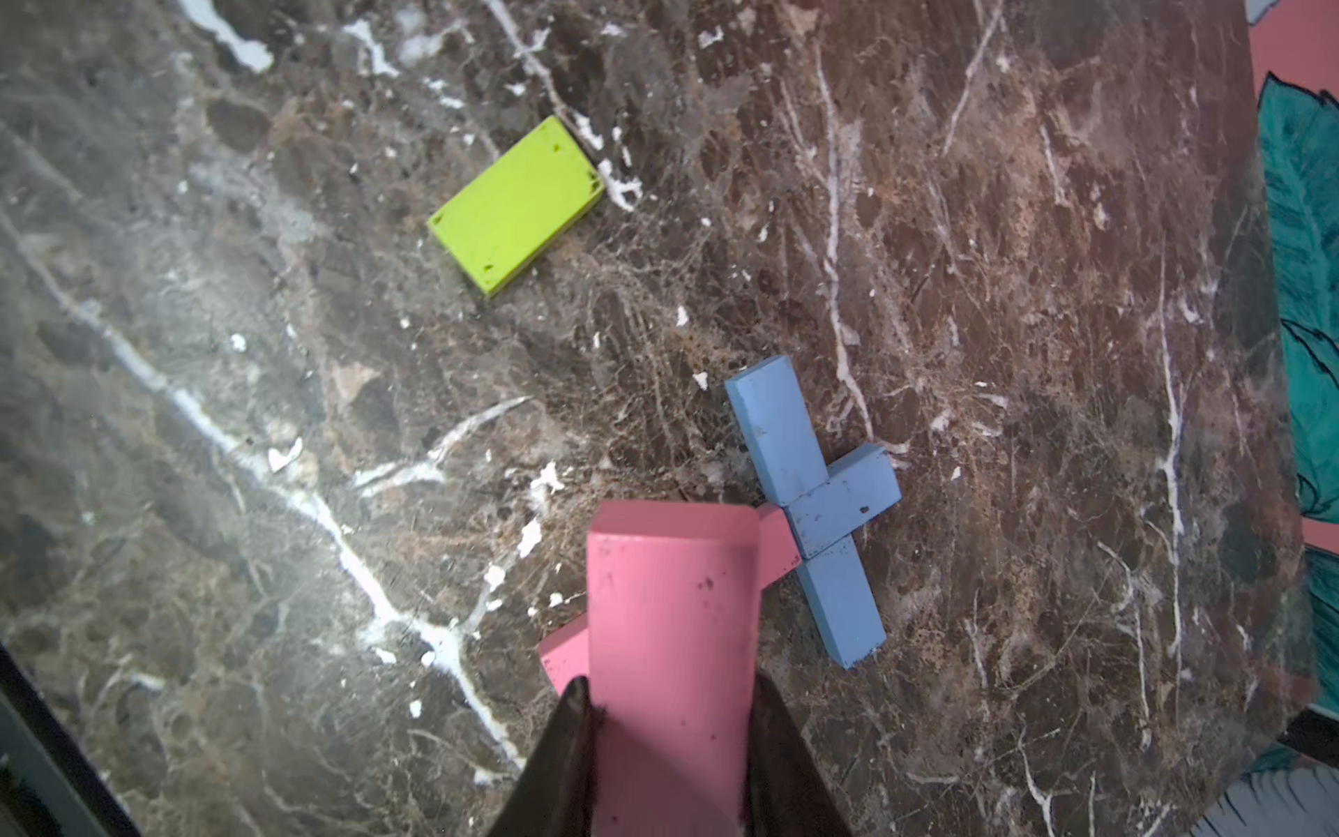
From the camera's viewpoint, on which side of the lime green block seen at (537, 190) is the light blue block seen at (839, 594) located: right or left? Right.
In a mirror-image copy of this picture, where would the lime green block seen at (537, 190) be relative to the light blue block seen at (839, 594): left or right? Right.
